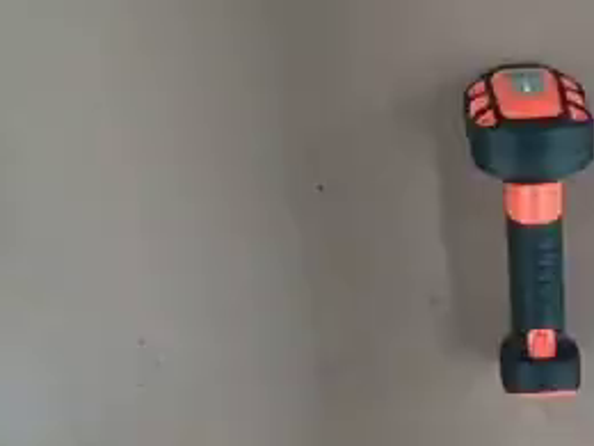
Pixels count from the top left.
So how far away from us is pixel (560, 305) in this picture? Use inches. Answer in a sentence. I'd say 19.5 inches.
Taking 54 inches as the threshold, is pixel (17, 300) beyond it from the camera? No.
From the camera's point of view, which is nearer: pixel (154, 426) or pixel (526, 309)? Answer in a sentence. The nearer one is pixel (526, 309).
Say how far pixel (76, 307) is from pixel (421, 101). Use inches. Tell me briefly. Estimated: 10.2 inches.
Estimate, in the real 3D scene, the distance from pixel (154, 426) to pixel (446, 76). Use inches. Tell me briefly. About 11.7 inches apart.
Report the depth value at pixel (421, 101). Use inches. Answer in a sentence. That's 21.9 inches.
